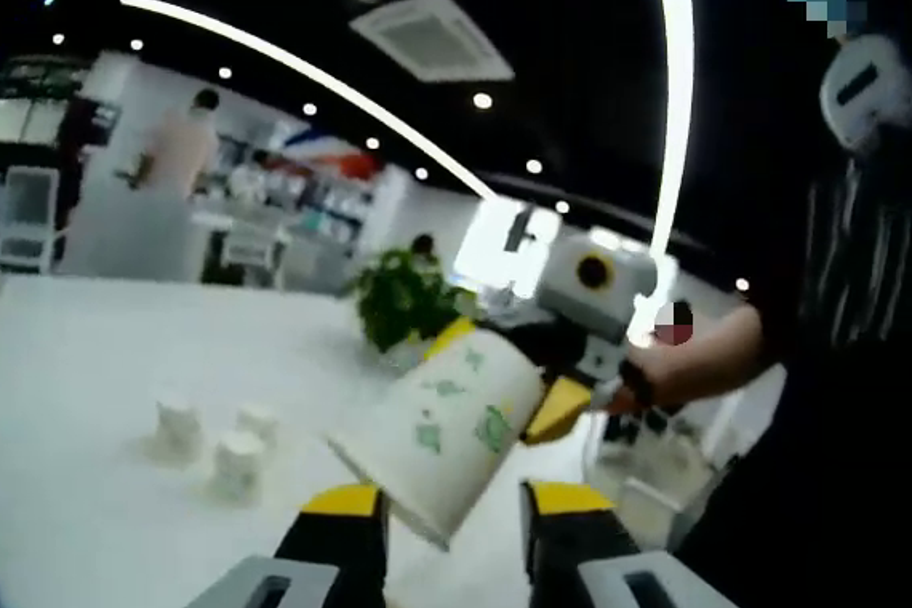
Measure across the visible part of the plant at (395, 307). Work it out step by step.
Real size ≈ 25.9 cm
Edges: (365, 334), (439, 268)
Size in the image = sqrt((439 - 365)^2 + (334 - 268)^2) = 99 px
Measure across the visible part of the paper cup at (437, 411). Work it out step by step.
Real size ≈ 5.5 cm
Edges: (403, 376), (495, 471)
Size in the image = sqrt((495 - 403)^2 + (471 - 376)^2) = 132 px
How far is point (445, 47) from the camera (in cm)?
169.9
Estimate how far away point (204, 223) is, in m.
2.075
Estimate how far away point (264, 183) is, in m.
4.225
